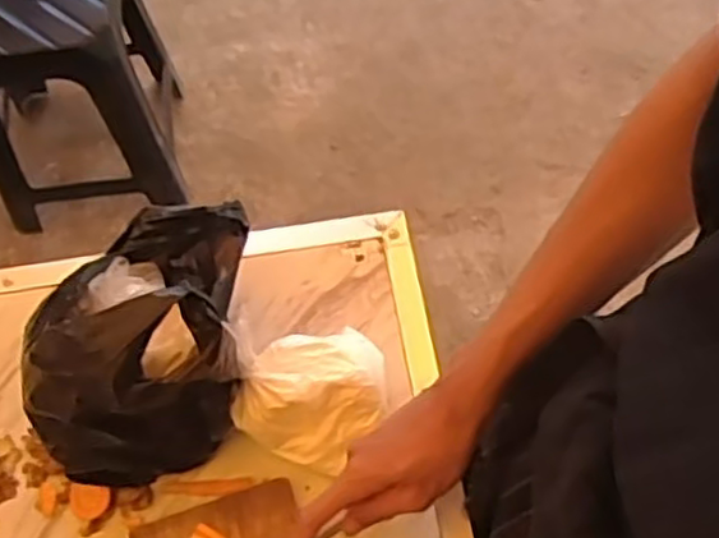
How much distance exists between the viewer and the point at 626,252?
50.2 cm

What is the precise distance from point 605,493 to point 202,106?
4.883ft

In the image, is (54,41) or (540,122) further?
(540,122)

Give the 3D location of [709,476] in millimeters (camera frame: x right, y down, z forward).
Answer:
(131, 78, 322)

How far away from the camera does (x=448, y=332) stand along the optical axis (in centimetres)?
151.6

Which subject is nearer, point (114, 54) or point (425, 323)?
point (425, 323)

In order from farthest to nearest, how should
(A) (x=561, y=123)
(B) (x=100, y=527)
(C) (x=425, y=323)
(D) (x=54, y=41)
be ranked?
(A) (x=561, y=123), (D) (x=54, y=41), (C) (x=425, y=323), (B) (x=100, y=527)

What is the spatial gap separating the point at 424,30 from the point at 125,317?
140.0cm

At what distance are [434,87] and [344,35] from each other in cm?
22.7

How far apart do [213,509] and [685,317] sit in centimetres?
41.6

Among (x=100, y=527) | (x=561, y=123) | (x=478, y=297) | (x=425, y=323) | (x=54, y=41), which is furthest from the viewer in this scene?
(x=561, y=123)

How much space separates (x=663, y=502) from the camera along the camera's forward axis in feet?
1.11

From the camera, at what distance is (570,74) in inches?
69.46

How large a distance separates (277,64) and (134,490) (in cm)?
126.4

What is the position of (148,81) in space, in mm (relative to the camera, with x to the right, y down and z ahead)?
(-428, -381, 1720)

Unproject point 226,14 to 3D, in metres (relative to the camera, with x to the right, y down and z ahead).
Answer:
(-0.291, -0.554, 1.862)

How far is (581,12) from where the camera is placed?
1828 millimetres

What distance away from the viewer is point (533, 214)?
161.7 cm

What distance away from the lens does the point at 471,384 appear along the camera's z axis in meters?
0.55

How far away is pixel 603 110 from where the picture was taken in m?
1.72

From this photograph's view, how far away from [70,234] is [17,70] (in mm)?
419

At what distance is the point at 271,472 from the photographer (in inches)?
26.99

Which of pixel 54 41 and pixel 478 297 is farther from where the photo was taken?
pixel 478 297
